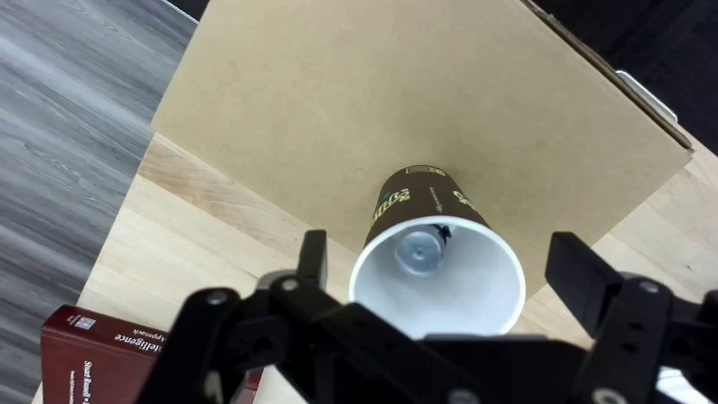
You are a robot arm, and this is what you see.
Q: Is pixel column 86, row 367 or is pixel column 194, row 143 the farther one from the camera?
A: pixel column 86, row 367
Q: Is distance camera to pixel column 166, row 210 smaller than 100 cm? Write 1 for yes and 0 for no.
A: 1
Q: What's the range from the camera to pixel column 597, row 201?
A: roughly 29.9 cm
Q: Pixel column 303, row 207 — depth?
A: roughly 31.0 cm
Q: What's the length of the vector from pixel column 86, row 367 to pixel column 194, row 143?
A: roughly 34.4 cm
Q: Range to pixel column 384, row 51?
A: roughly 26.0 cm
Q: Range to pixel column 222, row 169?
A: roughly 29.9 cm
